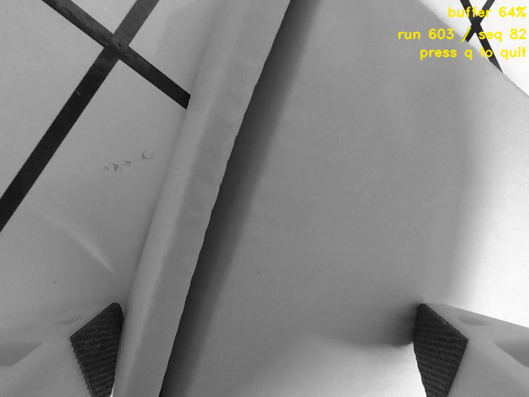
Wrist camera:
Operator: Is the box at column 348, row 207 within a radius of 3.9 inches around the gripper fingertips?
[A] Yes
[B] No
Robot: [A] Yes
